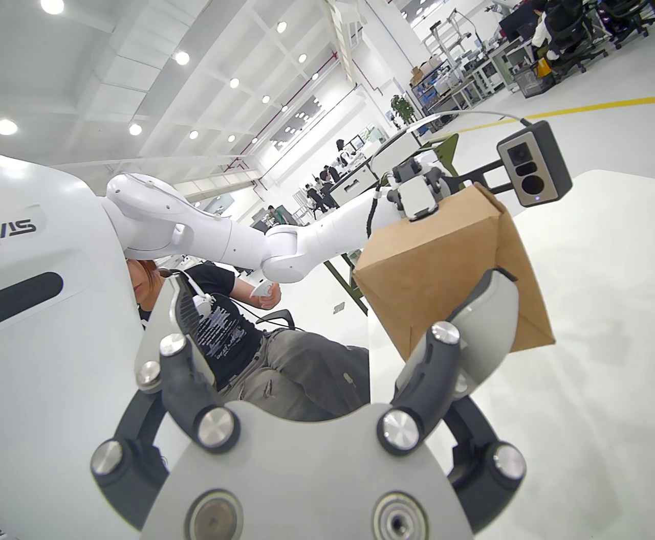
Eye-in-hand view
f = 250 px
the spot at <463, 76> distance from viewpoint (metres) ... 4.51
depth at the spot at <364, 342> (metres) ... 1.63
farther from viewpoint the spot at <444, 52> vs the spot at <133, 11> ... spot at <444, 52>
depth of the spot at <434, 341> (metres) ... 0.07
more distant: the spot at <99, 160> or the spot at <335, 319> ... spot at <99, 160>
